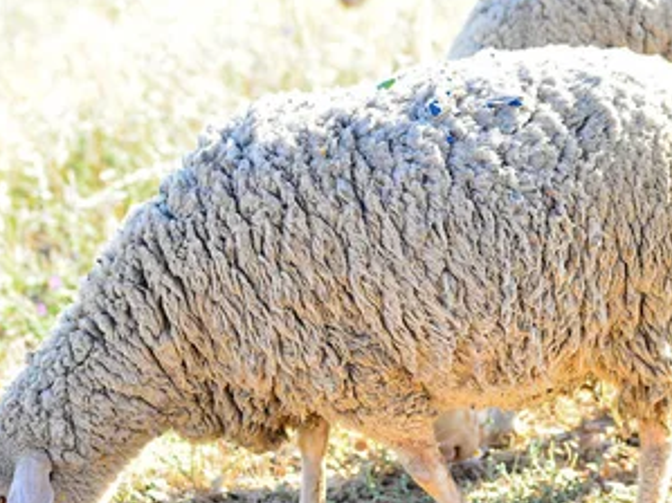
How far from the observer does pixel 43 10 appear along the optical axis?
31.3 ft

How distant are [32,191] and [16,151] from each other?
0.89 feet

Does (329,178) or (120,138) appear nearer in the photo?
(329,178)

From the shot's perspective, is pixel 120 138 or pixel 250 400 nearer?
pixel 250 400

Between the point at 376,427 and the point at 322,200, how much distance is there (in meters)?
0.65

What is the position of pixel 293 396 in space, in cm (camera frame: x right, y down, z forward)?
(-12, 40, 450)

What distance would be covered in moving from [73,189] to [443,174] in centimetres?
360

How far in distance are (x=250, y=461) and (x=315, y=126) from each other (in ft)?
5.57

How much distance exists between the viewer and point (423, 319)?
4320mm

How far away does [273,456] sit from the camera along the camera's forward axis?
228 inches

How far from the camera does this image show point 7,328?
22.1 ft

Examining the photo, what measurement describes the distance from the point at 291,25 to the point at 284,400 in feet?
13.8

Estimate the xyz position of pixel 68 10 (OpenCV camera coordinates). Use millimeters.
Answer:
(-1554, -1402, 9554)

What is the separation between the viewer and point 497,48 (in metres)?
5.32

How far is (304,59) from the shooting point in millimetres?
8198

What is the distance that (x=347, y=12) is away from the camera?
8890mm

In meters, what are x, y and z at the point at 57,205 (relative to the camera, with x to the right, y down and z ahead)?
(-1.28, -0.21, 7.54)

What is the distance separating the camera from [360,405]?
175 inches

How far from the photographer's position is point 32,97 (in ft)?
27.1

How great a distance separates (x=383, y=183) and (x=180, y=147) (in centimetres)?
353
